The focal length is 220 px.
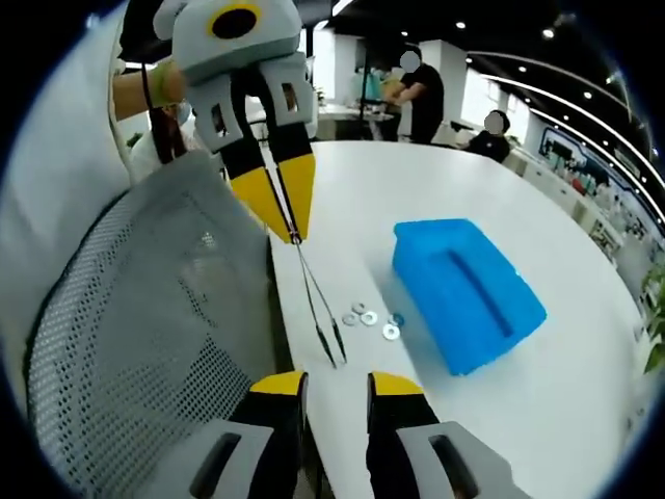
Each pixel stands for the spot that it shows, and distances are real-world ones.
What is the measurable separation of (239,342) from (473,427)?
0.770ft

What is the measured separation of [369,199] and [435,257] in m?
0.17

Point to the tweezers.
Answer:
(322, 339)

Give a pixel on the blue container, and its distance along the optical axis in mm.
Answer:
[468,292], 227 mm

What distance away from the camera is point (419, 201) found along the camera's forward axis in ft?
1.29

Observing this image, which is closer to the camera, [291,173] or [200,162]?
[291,173]

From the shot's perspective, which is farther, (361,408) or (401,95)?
(401,95)

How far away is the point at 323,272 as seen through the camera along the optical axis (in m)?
0.25

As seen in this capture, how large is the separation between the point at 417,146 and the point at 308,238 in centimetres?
76.1

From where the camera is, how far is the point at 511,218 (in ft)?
1.27

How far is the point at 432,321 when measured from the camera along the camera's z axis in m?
0.19

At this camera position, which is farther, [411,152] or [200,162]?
[411,152]

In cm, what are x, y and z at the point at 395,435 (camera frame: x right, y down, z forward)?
(1.9, 5.4, 5.3)

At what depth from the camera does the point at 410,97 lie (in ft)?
4.54

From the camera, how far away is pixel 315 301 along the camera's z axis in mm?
220

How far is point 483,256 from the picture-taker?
8.95 inches

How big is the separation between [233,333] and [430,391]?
192 millimetres

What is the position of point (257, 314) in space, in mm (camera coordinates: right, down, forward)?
(-86, 53, 225)

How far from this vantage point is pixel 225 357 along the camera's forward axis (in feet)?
0.57
